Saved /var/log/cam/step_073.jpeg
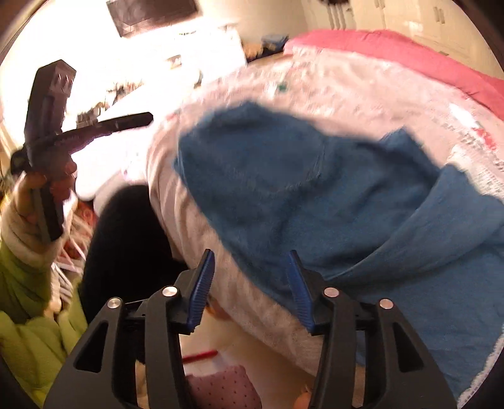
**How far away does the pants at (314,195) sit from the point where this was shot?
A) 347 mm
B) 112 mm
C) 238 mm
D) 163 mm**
D

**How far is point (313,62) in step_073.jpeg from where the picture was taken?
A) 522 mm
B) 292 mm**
A

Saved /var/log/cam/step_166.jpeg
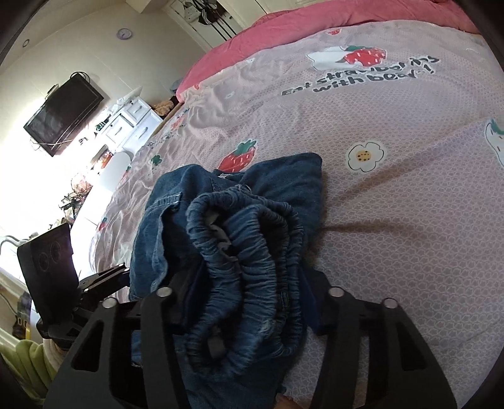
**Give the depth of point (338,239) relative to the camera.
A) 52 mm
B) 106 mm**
B

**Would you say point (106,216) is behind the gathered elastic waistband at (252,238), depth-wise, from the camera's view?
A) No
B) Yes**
B

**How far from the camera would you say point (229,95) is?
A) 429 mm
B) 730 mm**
A

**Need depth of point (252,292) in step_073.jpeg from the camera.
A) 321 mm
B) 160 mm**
B

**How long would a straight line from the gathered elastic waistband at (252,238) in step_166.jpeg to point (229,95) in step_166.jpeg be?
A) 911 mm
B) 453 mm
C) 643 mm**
B

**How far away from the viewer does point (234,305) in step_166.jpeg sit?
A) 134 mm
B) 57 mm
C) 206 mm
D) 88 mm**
D

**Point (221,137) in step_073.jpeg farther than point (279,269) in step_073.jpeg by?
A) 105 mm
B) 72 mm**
B

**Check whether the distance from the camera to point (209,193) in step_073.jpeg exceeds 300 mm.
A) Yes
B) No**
B

